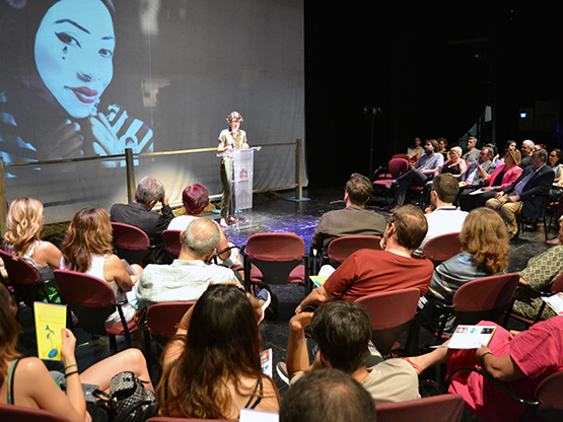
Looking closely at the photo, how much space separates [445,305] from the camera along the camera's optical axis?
8.95ft

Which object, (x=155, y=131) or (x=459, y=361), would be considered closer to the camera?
(x=459, y=361)

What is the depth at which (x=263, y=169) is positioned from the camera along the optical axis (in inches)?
387

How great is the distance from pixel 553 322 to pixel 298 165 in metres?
7.34

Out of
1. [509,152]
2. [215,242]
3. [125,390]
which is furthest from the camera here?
[509,152]

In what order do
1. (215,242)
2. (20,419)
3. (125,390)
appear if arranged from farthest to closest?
(215,242) > (125,390) > (20,419)

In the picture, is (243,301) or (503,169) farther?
(503,169)

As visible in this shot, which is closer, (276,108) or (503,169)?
(503,169)

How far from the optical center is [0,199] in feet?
19.1

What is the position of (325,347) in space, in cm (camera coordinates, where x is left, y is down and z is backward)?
(-14, 45, -168)

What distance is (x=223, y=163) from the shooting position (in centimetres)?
717

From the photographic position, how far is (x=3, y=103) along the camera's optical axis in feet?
21.1

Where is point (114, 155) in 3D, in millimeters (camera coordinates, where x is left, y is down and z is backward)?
(2307, -762, -6936)

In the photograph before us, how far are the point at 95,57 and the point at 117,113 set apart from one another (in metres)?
0.84

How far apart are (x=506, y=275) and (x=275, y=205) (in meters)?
6.36

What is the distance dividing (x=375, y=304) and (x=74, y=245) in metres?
1.79

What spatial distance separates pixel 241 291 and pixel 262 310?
817 millimetres

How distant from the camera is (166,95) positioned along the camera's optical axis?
8.17 m

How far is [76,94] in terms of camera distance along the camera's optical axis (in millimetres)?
7105

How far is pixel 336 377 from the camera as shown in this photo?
120cm

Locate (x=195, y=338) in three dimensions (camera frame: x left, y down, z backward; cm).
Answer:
(28, 41, -163)

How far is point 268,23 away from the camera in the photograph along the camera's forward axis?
935 centimetres

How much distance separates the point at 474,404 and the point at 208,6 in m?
7.84
